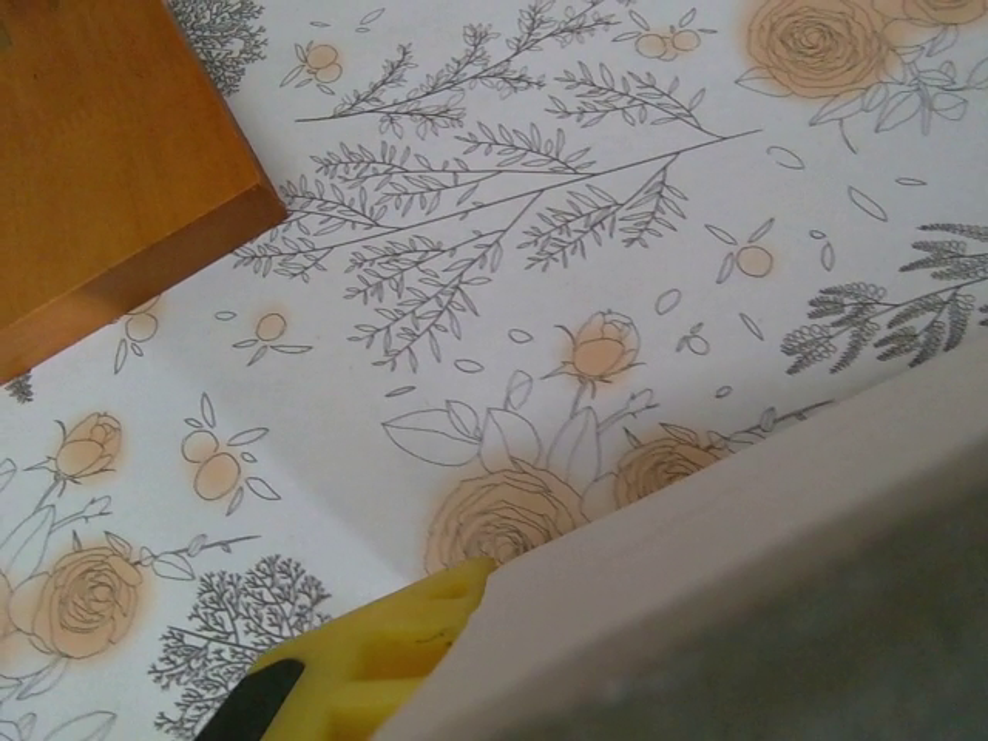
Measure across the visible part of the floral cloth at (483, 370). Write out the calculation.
Actual size ≈ 23.4 cm
Edges: (34, 370), (905, 370)
Size in the image = 905 - 34 = 871 px
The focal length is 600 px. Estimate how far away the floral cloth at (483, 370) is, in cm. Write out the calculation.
Depth = focal length * actual size / size in the image = 600 * 23.4 / 871 = 16.1 cm
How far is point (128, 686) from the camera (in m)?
0.143
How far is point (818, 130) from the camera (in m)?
0.169
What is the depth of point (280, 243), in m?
0.175
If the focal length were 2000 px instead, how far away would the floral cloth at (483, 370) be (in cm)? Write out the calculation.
Depth = focal length * actual size / size in the image = 2000 * 23.4 / 871 = 53.7 cm
